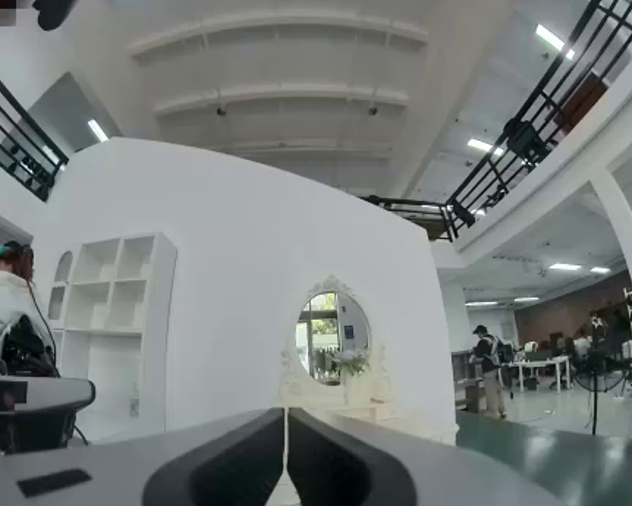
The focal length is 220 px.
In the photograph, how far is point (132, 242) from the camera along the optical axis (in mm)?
1173

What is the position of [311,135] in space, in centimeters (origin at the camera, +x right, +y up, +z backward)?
(-4.9, 261.9, -481.2)

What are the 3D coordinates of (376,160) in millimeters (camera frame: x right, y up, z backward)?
(1466, 2250, -5329)

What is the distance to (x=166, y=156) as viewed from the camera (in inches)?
70.21

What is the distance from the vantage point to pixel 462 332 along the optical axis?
3988 mm

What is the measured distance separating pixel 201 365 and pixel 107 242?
108.3 cm

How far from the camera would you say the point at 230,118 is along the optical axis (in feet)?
13.779

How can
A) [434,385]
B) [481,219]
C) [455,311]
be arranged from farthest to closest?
1. [455,311]
2. [481,219]
3. [434,385]

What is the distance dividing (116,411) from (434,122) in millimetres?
5744

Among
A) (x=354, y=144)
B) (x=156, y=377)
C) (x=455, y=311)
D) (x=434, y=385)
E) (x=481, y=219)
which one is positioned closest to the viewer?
(x=156, y=377)

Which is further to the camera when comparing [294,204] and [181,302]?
[294,204]

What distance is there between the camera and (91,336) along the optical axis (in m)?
0.995

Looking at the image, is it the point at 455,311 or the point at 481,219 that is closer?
the point at 481,219

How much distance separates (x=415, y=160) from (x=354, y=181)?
66.53 inches

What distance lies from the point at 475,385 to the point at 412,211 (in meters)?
3.662

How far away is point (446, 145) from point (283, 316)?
5041 millimetres

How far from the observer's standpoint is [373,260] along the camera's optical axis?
1501 mm

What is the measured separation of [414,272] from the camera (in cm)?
151.5

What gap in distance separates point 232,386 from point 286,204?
1.286 metres

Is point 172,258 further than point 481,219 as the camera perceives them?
No

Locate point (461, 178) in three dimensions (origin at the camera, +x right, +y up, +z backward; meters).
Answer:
(3.455, 1.869, -4.939)

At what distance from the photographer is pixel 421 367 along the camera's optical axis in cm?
122.6

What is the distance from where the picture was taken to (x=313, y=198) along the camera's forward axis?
1.689 m
